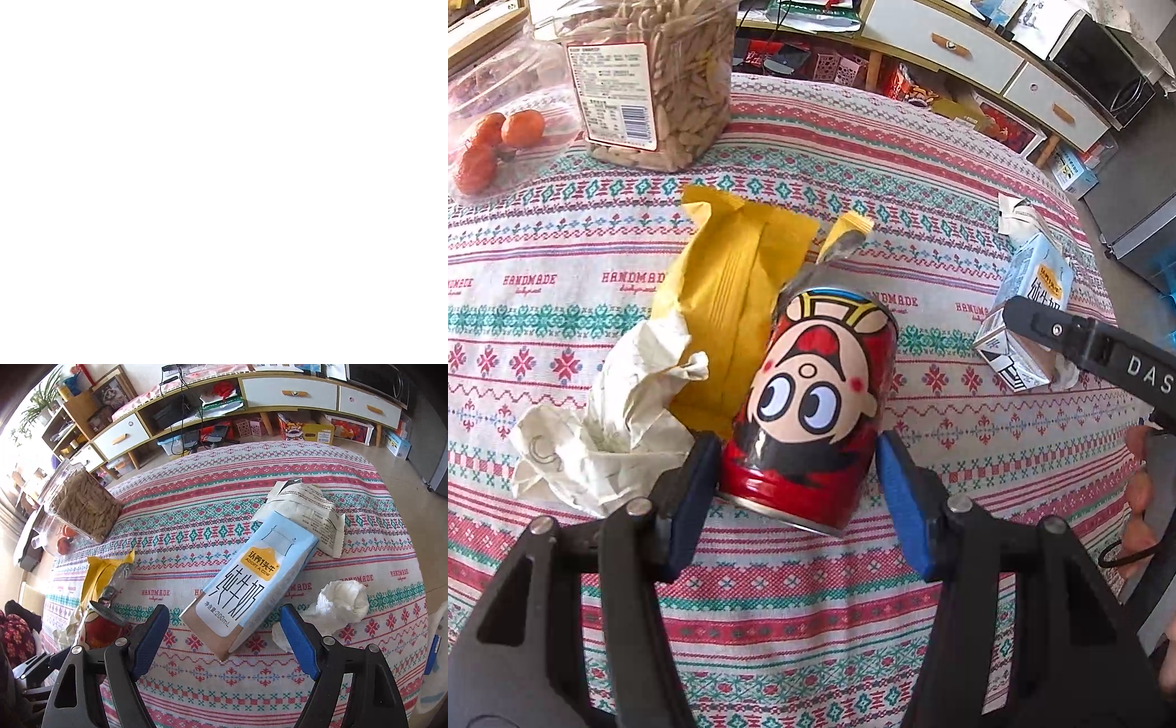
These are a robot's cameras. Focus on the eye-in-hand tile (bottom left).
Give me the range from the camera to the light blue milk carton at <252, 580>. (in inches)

4.8 inches.

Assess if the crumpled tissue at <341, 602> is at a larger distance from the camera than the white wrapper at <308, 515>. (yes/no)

No.

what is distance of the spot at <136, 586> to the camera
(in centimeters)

18.6 centimeters.

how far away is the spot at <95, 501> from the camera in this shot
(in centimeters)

20.0 centimeters.

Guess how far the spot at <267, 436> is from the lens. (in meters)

0.760 meters.

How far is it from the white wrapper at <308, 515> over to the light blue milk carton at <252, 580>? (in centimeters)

8.7 centimeters.

